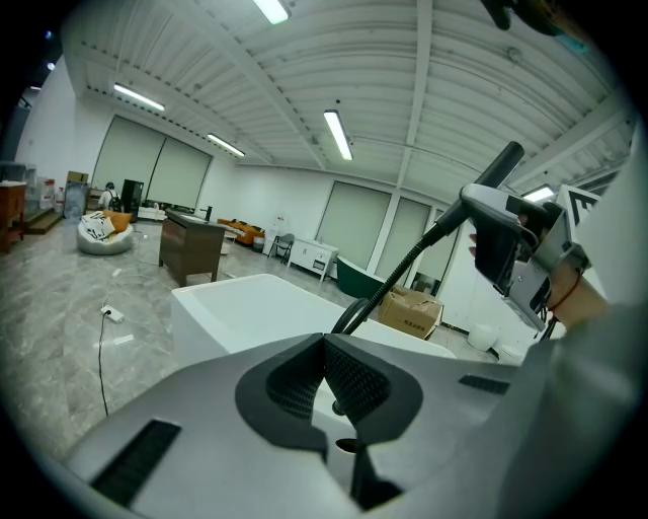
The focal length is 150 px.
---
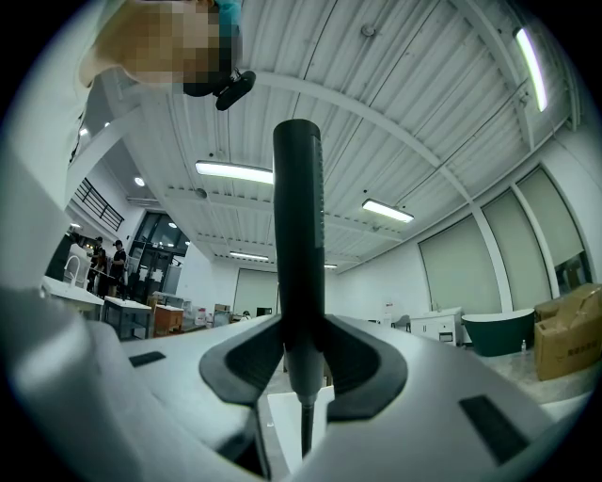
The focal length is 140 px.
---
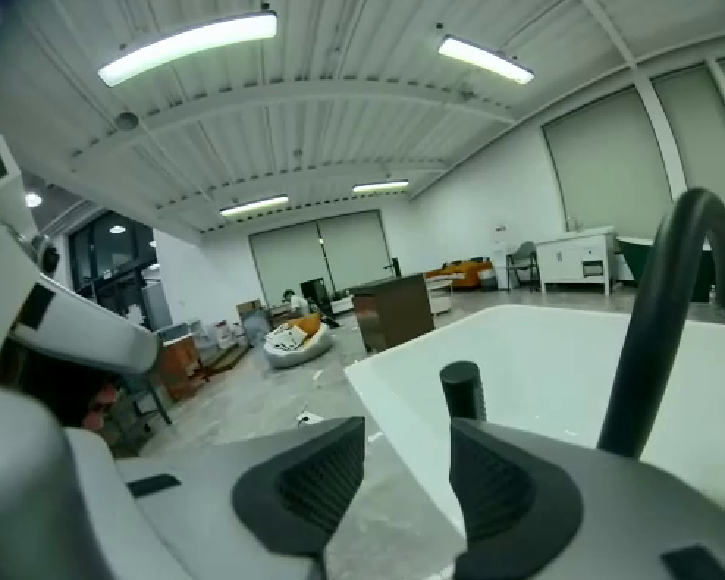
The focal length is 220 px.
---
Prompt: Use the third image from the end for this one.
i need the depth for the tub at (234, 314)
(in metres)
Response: 0.82 m

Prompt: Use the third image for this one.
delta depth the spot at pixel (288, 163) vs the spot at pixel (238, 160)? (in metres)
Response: 0.52 m

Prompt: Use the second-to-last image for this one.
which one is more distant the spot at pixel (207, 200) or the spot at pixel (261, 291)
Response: the spot at pixel (261, 291)

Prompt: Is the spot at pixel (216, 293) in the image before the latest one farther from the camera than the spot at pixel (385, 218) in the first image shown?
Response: yes

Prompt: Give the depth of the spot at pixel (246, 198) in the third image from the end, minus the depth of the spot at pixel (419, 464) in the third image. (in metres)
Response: 4.57 m

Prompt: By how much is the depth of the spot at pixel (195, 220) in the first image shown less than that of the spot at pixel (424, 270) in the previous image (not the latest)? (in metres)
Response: 1.54 m

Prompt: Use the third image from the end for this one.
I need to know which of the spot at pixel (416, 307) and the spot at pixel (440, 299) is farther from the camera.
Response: the spot at pixel (440, 299)

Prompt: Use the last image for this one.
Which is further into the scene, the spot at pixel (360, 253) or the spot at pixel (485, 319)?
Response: the spot at pixel (360, 253)

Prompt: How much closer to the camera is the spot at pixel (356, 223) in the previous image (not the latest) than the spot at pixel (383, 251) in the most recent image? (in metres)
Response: 2.96 m

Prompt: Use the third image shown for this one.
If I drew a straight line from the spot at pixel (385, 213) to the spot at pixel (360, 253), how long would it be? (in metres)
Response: 1.31 m

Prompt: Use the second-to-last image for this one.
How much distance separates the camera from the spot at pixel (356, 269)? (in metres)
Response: 5.47 m

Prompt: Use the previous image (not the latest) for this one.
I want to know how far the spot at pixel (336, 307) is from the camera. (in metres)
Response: 5.98 m

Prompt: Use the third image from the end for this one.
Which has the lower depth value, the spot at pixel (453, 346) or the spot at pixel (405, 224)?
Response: the spot at pixel (453, 346)

